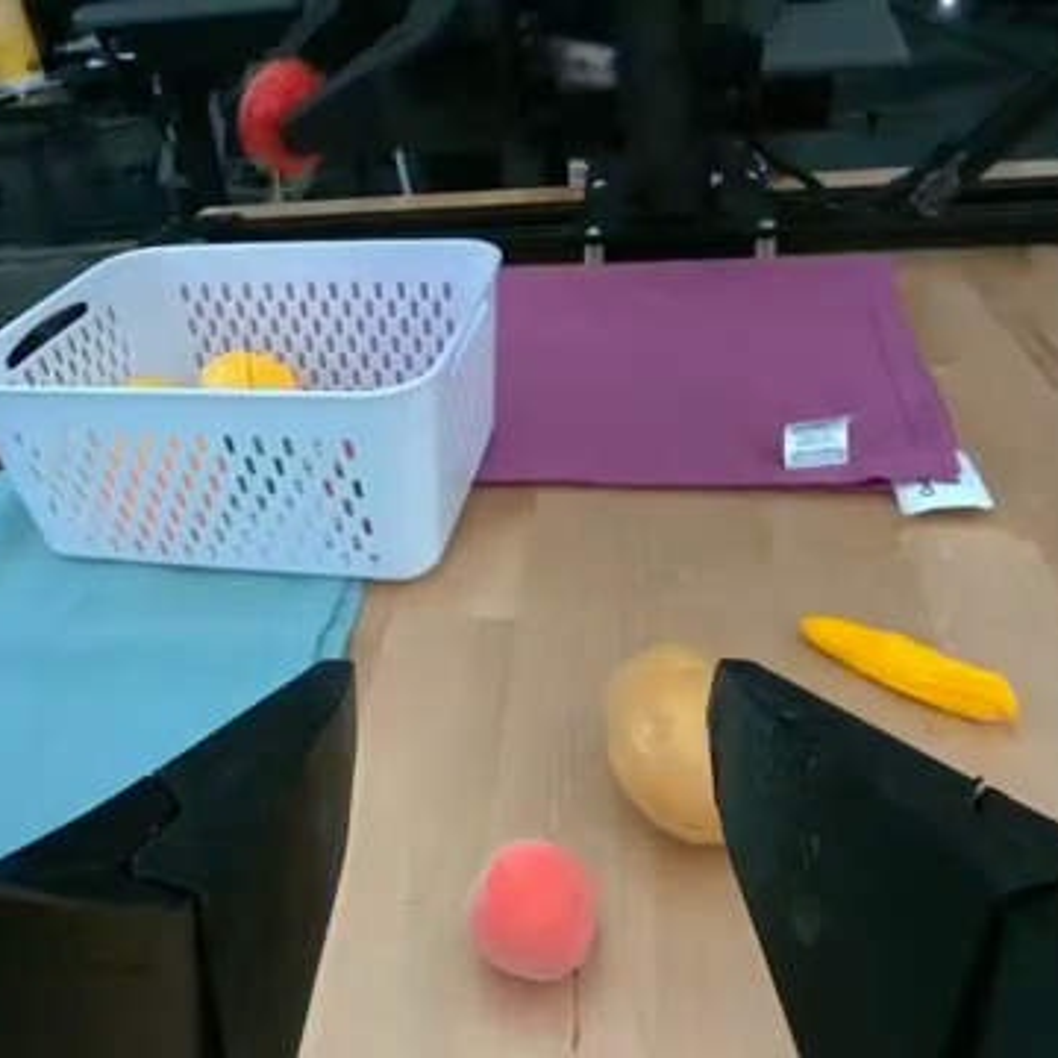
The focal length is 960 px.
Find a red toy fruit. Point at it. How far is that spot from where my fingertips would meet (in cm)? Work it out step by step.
Where the fingertips would meet: at (540, 705), depth ≈ 11.0 cm
Red toy fruit: at (533, 906), depth ≈ 21.7 cm
Forward = object depth − fingertip depth = 21.7 − 11.0 = 10.7 cm
Right of the fingertips ≈ 0.8 cm
Down from the fingertips ≈ 6.5 cm
Total distance = √(forward² + right² + down²) = √(10.7² + 0.8² + 6.5²) = 12.5 cm
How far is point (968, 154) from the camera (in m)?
0.553
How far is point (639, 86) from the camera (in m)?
0.289
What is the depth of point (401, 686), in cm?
31.4
